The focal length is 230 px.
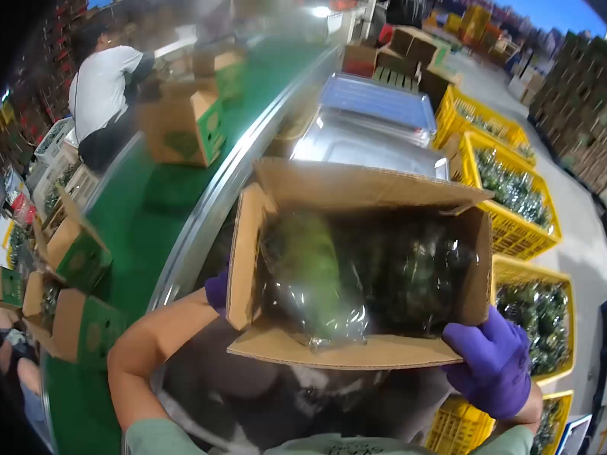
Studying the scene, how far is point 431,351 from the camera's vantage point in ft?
0.471

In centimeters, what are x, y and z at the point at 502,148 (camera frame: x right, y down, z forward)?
(92.9, -39.2, 76.4)

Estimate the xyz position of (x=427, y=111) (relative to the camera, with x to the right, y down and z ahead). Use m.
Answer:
(0.360, -0.353, 0.563)

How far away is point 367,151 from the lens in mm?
485

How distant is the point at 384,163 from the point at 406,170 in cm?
5.1

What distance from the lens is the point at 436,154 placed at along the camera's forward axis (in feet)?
1.650

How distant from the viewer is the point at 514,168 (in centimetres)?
79.4

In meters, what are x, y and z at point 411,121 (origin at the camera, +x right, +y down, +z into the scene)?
(0.283, -0.290, 0.533)

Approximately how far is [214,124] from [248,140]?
4.41 inches

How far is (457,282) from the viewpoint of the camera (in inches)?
6.49

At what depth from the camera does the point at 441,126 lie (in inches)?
39.88

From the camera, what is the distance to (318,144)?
0.500m

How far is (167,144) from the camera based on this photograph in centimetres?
46.8

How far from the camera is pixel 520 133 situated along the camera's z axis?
0.952 m
